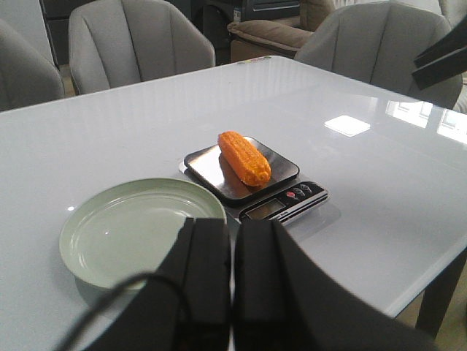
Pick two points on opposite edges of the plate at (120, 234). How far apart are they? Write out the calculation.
Actual span ≈ 19.3 cm
Edges: (70, 271), (194, 184)
Span in the image = √((194 − 70)² + (271 − 184)²) = 151 px
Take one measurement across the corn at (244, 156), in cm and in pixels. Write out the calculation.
Actual span ≈ 4.3 cm
Edges: (232, 167), (255, 148)
Span in the image = √((255 − 232)² + (167 − 148)²) = 30 px
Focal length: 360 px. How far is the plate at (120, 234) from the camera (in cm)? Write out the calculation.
Distance from the camera = focal length × actual span ÷ span in the image = 360 × 19.3 ÷ 151 = 46.0 cm
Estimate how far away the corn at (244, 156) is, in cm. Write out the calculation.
Distance from the camera = focal length × actual span ÷ span in the image = 360 × 4.3 ÷ 30 = 51.6 cm
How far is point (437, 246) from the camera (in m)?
0.463
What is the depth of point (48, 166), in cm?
60.8
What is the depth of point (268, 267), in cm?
8.9
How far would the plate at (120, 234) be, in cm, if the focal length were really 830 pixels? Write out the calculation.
Distance from the camera = focal length × actual span ÷ span in the image = 830 × 19.3 ÷ 151 = 106.1 cm
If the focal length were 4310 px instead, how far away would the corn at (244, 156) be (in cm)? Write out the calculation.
Distance from the camera = focal length × actual span ÷ span in the image = 4310 × 4.3 ÷ 30 = 617.8 cm
